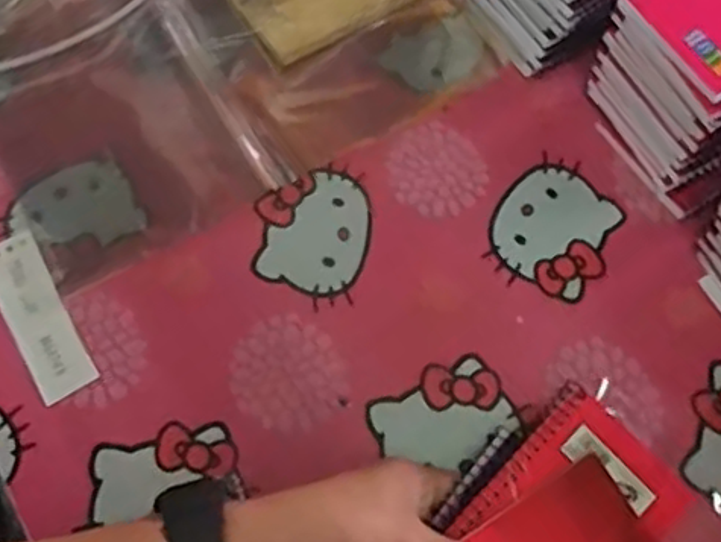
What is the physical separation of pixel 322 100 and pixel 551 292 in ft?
0.645

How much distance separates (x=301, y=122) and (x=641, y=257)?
23.1cm

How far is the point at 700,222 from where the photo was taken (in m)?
0.519

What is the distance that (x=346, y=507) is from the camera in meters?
0.386

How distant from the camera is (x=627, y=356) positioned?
1.608ft

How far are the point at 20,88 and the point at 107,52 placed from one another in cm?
6.2

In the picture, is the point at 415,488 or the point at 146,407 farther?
the point at 146,407

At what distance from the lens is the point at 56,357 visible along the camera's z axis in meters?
0.487

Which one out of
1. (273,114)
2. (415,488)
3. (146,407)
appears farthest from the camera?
(273,114)

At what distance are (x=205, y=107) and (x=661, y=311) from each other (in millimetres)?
309

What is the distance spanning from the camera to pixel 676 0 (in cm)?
45.8

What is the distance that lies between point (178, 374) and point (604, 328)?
0.245m

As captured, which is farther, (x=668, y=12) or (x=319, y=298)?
(x=319, y=298)

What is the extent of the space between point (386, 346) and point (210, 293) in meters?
0.107

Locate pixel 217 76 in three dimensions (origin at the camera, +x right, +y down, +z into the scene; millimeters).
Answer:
(-96, -131, 572)

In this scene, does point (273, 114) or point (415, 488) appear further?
point (273, 114)

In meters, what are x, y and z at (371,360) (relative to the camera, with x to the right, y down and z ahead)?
(0.006, 0.050, 0.488)

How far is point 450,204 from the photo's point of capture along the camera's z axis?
1.752 ft

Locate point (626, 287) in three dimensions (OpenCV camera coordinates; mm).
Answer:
(158, 9, 507)

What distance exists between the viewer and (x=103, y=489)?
1.521 feet

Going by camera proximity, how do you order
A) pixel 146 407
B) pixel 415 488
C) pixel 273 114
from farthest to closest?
1. pixel 273 114
2. pixel 146 407
3. pixel 415 488

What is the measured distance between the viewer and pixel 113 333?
0.493 meters

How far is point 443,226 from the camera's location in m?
0.526
